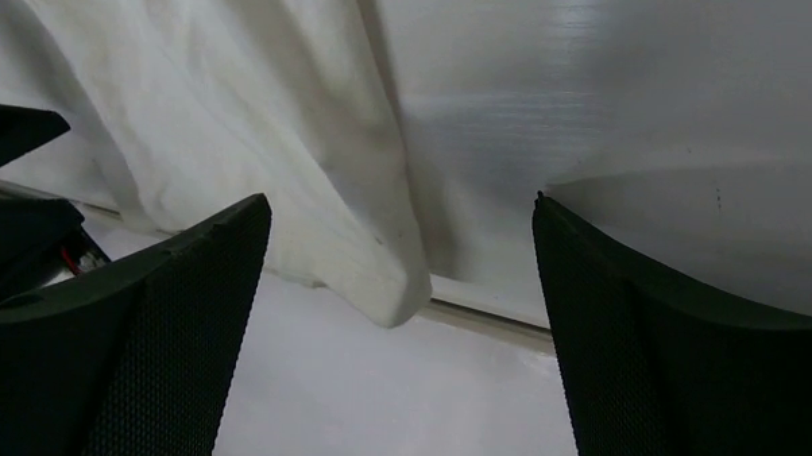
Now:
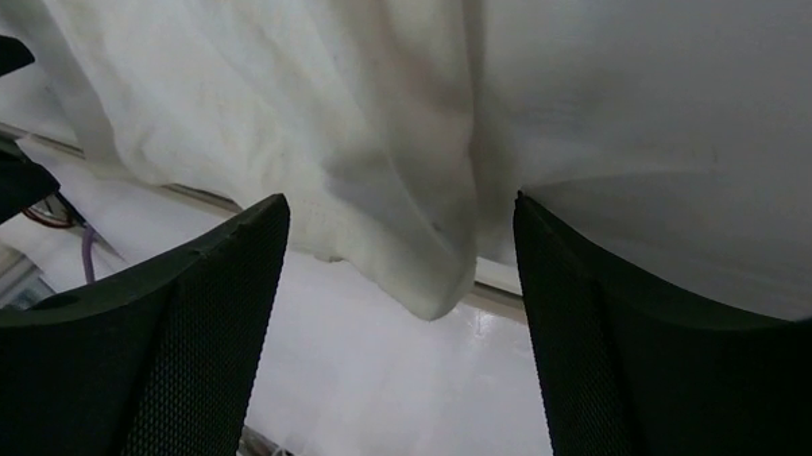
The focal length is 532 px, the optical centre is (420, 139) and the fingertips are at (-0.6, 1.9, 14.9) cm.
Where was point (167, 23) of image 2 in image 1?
[171, 93]
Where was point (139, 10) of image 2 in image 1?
[150, 85]
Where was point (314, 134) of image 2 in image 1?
[283, 171]
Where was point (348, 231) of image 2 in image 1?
[320, 255]
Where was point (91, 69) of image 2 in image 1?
[117, 135]
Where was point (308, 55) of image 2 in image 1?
[269, 108]
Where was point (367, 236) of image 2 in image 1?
[334, 258]
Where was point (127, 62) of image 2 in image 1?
[144, 128]
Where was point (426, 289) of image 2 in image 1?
[383, 300]
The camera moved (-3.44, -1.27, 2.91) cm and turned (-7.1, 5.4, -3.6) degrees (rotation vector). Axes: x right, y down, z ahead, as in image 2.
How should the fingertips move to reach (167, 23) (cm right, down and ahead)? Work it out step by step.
Match in image 1: (171, 93)
Lens distortion: small
Without the rotation = (171, 93) rotated by (7.1, -5.4, 3.6) degrees = (107, 3)
Parallax in x = 107 - 167 = -60 px
Pixels from centre = 107 - 420 = -313 px
Depth = (focal length * move right - pixels from centre * move ahead) / parallax = (532 * (-3.44) - (-313) * 2.91) / (-60) = (-1830.08 - (-910.83)) / (-60) = -919.25 / (-60) = 15.3 cm
Right of the camera = (x - centre x) * depth / focal length = (167 - 420) * 15.3 / 532 = -7.3 cm
Down from the camera = (y - centre y) * depth / focal length = (23 - 139) * 15.3 / 532 = -3.3 cm
Offset = (right, down, depth) - fingertips = (-7.3, -3.3, 15.3) - (-0.6, 1.9, 14.9) = (-6.7, -5.2, 0.4) cm
Between the fingers? no
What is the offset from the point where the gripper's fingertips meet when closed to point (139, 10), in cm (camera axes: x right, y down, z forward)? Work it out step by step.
Match in image 1: (150, 85)
Lens distortion: small
Without the rotation = (150, 85) rotated by (7.1, -5.4, 3.6) degrees = (83, -8)
Parallax in x = 83 - 139 = -56 px
Pixels from centre = 83 - 420 = -337 px
Depth = (focal length * move right - pixels from centre * move ahead) / parallax = (532 * (-3.44) - (-337) * 2.91) / (-56) = (-1830.08 - (-980.67)) / (-56) = -849.41 / (-56) = 15.2 cm
Right of the camera = (x - centre x) * depth / focal length = (139 - 420) * 15.2 / 532 = -8.0 cm
Down from the camera = (y - centre y) * depth / focal length = (10 - 139) * 15.2 / 532 = -3.7 cm
Offset = (right, down, depth) - fingertips = (-8.0, -3.7, 15.2) - (-0.6, 1.9, 14.9) = (-7.4, -5.6, 0.3) cm
Between the fingers? no
